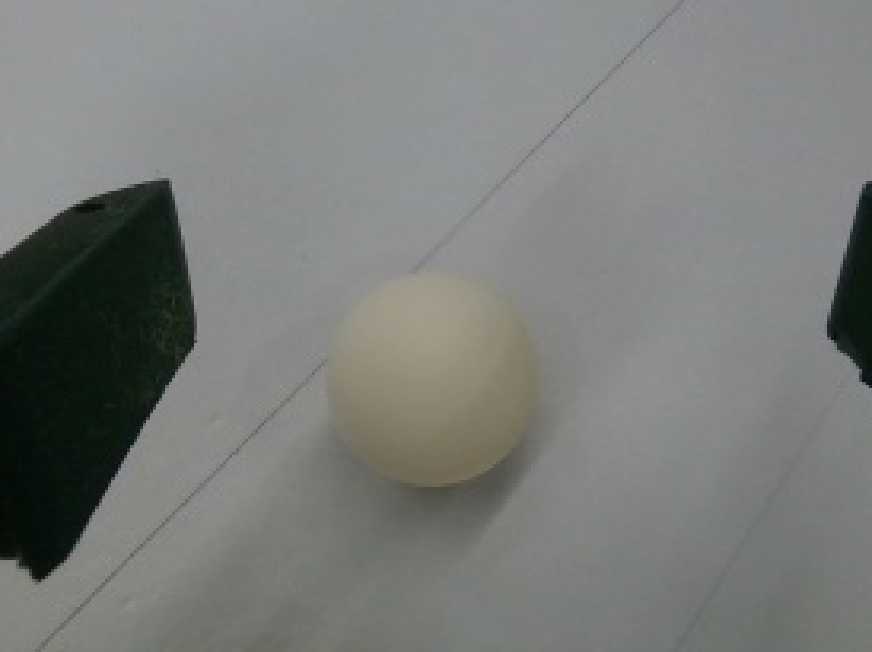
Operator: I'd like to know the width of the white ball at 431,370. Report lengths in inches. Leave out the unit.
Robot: 1.5
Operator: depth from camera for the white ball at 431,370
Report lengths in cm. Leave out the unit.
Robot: 11.7
